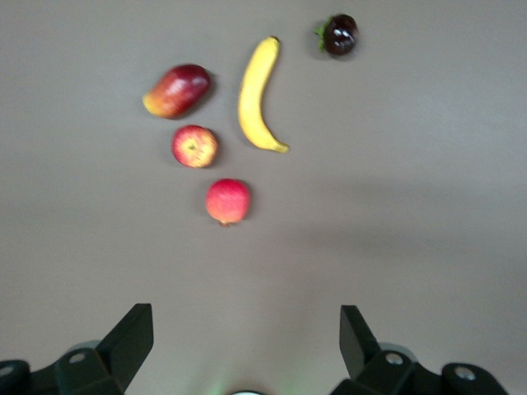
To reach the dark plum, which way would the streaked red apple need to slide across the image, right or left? Right
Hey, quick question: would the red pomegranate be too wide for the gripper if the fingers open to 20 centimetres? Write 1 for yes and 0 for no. 0
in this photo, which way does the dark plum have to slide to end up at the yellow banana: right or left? Left
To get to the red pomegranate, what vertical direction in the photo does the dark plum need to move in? Down
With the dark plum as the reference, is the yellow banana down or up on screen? Down
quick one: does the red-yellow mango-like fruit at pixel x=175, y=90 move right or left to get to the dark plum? Right
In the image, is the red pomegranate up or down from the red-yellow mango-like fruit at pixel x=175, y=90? Down
